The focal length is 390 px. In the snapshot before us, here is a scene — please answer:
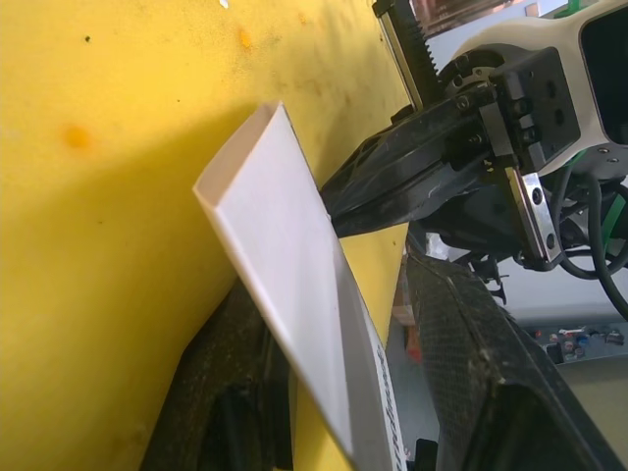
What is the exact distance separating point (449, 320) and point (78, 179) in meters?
0.07

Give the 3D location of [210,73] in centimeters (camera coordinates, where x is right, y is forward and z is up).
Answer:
(-2.5, 9.3, 3.9)

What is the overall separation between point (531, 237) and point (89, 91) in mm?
147

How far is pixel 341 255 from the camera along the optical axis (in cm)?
10.5

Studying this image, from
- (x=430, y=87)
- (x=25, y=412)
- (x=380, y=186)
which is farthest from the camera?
(x=430, y=87)

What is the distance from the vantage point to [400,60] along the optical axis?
0.17 m

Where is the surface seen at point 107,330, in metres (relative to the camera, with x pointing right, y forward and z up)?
(-0.033, 0.061, -0.015)

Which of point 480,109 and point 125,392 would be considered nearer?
point 125,392

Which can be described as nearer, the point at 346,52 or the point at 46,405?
the point at 46,405

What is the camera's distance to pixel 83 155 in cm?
6.3

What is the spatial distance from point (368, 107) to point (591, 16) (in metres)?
0.10

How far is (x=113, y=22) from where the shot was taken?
0.234 ft

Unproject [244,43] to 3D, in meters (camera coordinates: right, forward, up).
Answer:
(-0.020, 0.110, 0.055)

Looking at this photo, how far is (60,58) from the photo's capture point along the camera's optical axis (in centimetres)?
6.2

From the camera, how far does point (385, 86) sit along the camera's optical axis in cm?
25.3

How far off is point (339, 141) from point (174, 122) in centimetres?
9.3

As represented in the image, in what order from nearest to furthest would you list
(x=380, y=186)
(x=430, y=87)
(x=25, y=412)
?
(x=25, y=412)
(x=380, y=186)
(x=430, y=87)

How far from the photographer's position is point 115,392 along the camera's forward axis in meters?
0.06

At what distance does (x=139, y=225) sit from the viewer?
0.07m

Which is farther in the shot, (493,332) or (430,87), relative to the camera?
(430,87)

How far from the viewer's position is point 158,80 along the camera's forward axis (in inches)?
3.09

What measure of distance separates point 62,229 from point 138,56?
0.04 meters

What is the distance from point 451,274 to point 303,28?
11.7cm
